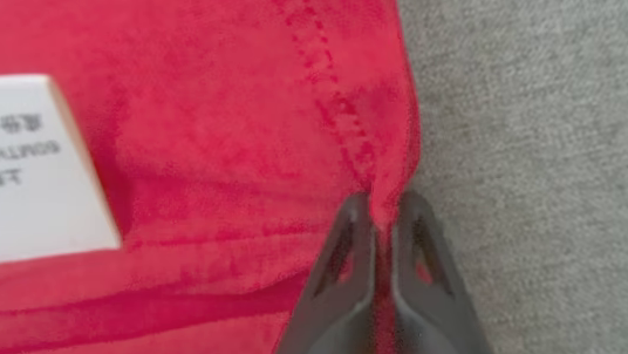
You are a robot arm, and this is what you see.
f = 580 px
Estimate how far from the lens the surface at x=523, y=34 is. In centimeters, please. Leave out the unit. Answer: 9.2
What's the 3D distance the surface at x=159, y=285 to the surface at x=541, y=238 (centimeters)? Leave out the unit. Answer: 6.6
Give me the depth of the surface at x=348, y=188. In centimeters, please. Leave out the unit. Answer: 9.9
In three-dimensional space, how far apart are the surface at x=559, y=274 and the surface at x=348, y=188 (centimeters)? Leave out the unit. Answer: 3.8
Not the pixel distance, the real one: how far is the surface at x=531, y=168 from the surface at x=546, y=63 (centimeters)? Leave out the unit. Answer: 1.8
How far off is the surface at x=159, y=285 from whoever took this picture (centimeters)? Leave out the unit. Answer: 10.7
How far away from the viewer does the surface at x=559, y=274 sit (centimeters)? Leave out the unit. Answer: 9.0
